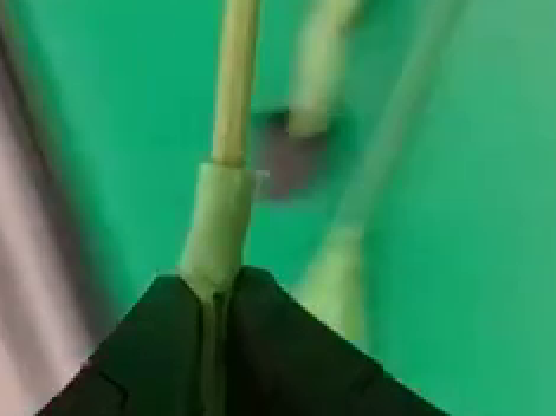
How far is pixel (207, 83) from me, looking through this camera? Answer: 40.0cm
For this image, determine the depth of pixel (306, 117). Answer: 37.5cm
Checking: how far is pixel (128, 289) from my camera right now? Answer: 47.2cm
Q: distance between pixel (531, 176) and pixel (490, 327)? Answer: 7.3cm
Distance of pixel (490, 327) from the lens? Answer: 36.3cm
